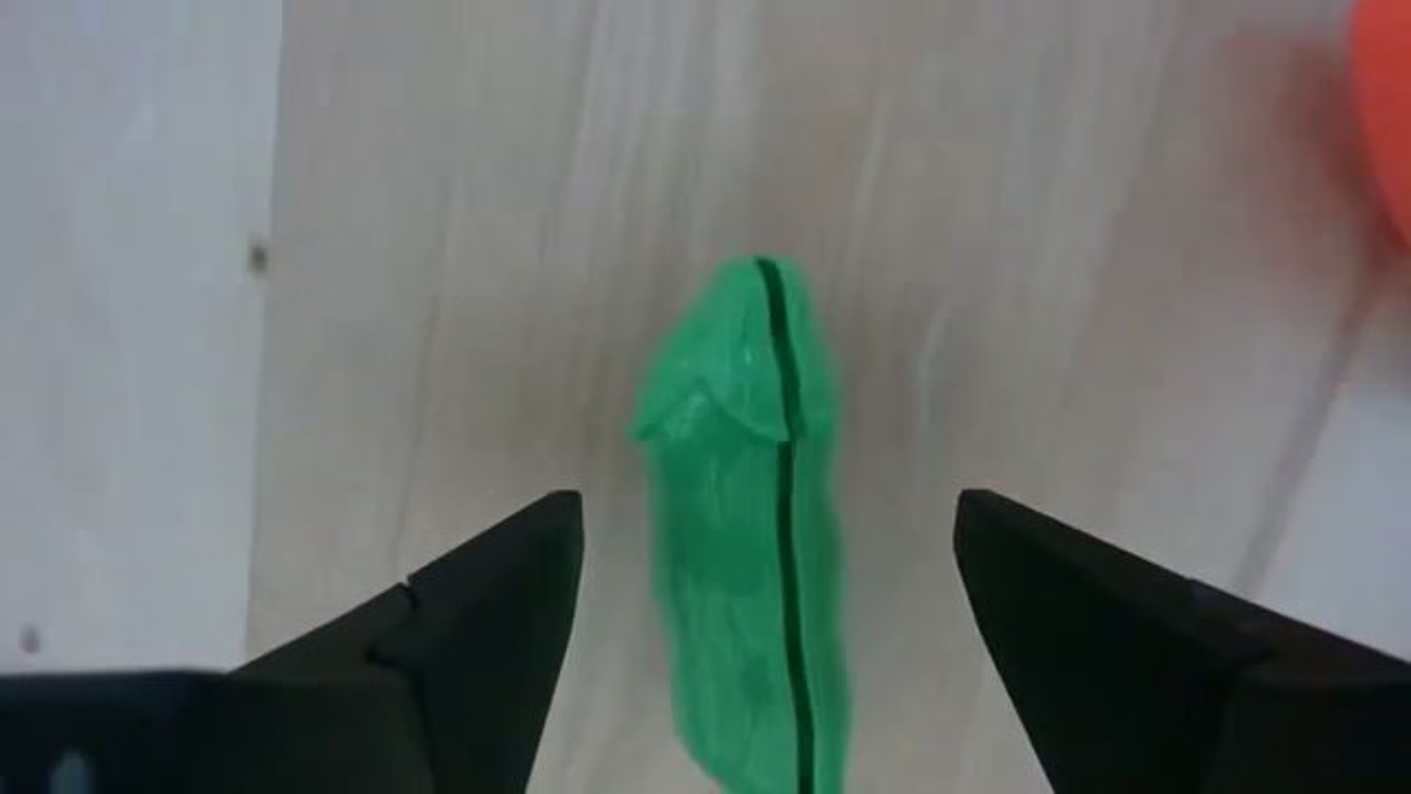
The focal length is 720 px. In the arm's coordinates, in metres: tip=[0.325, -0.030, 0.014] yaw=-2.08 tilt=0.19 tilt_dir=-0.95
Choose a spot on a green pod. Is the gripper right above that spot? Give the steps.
Green pod: at (737, 415)
Spot straight below the gripper: (763, 499)
Offset right in the image ≈ -0.005 m
Offset up in the image ≈ 0.015 m
Image right, in the arm's axes = (cos(yaw), sin(yaw)) = (cos(-2.08), sin(-2.08)) = (-0.487, -0.873)
Image up, in the arm's axes = (-sin(yaw), cos(yaw)) = (0.873, -0.487)
Move = offset right * image right + offset up * image up = -0.005 * (-0.487, -0.873) + 0.015 * (0.873, -0.487) = (0.016, -0.003) m
Target = tip + move = (0.325, -0.030) + (0.016, -0.003) = (0.341, -0.033) m
Length of the move = sqrt(0.016^2 + (-0.003)^2) = 0.016 m
Lined up (within 0.02 m)? 0.016 < 0.02, so yes
